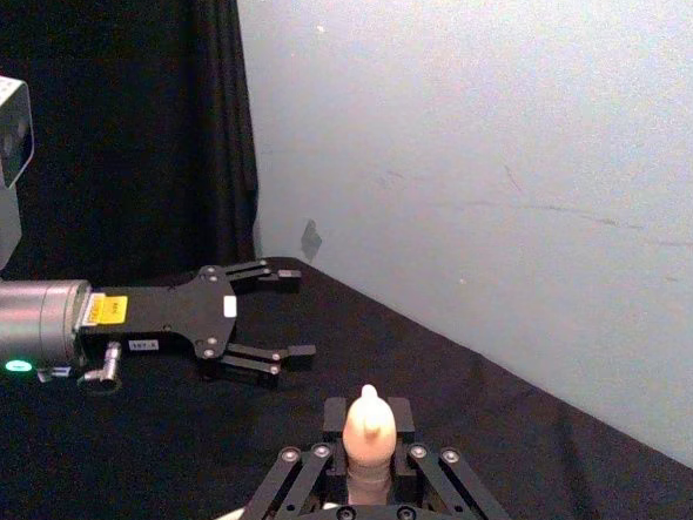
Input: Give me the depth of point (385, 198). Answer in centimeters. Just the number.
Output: 61.3
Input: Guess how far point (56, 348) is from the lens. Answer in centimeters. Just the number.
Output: 27.8
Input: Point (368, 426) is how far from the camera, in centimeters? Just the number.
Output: 13.0
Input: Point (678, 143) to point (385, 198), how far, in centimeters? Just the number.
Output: 33.9
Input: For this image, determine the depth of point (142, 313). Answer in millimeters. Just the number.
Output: 300
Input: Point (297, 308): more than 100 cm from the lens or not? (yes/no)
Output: No
